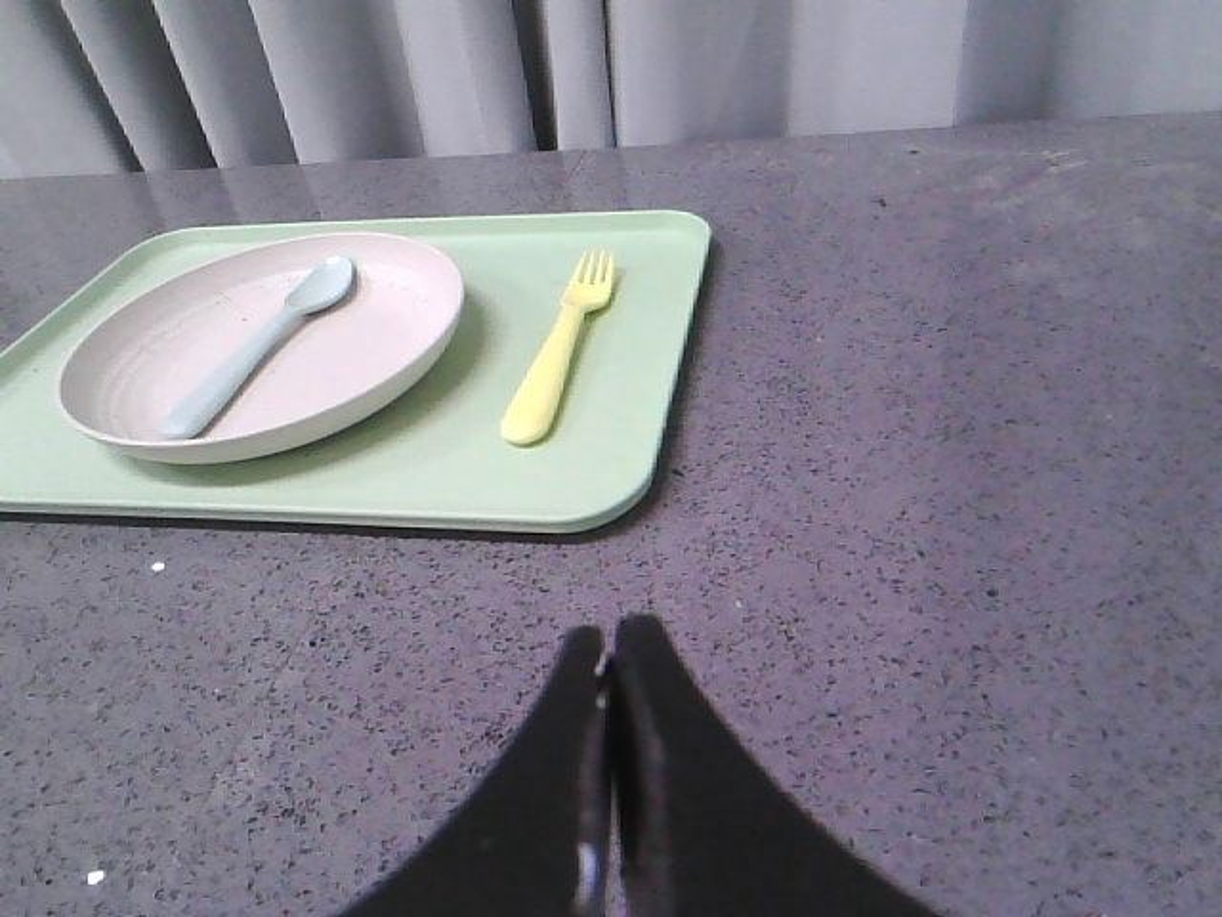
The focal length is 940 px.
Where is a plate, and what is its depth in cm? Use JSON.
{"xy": [358, 354], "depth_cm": 47.7}
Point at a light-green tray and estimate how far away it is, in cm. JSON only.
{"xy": [430, 463], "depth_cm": 40.6}
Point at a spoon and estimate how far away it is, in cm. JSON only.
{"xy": [333, 277], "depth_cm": 52.9}
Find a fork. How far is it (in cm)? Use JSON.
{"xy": [527, 419], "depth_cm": 41.0}
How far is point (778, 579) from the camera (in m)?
0.330
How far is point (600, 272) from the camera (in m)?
0.514
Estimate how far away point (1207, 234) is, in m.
0.471
